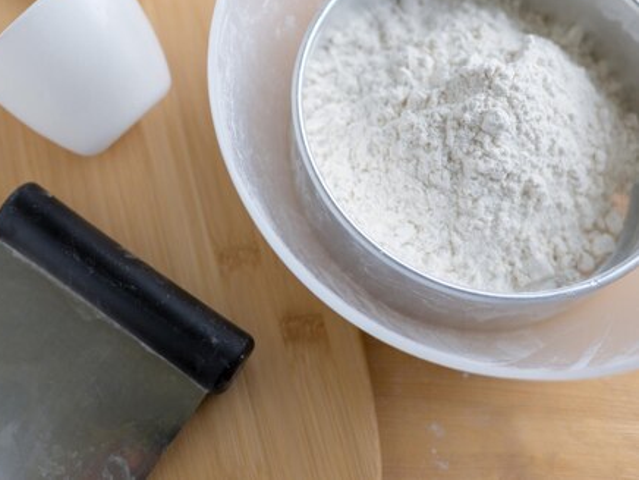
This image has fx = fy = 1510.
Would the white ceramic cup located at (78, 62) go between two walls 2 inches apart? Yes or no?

No.

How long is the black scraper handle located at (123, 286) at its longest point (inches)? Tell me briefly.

Around 4.8 inches, longest side.

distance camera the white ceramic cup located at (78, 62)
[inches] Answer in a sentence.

The white ceramic cup located at (78, 62) sits about 25.0 inches away.

